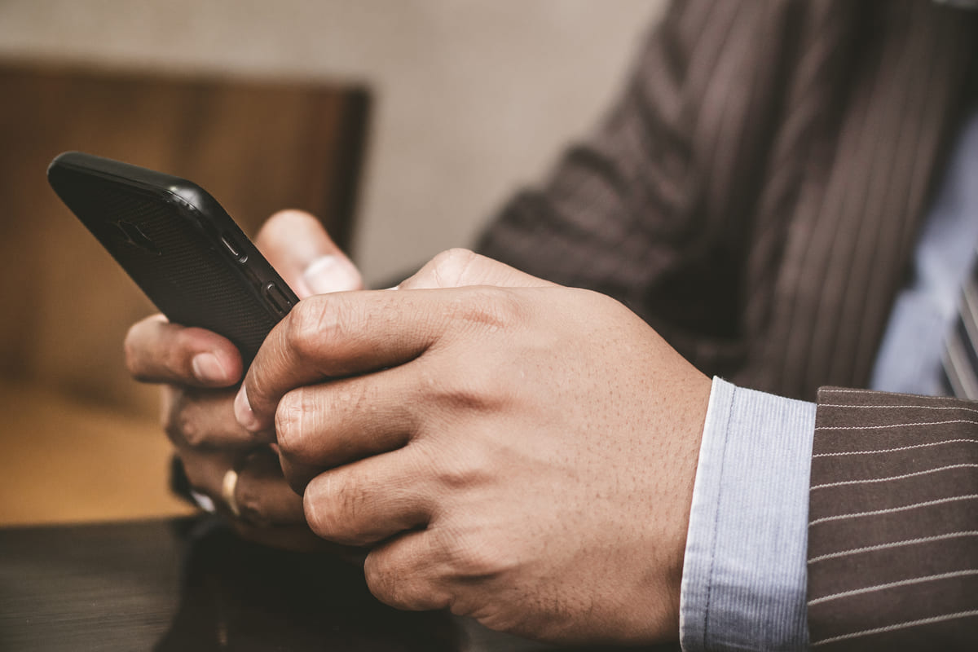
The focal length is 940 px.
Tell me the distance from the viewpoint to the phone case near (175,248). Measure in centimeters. 30
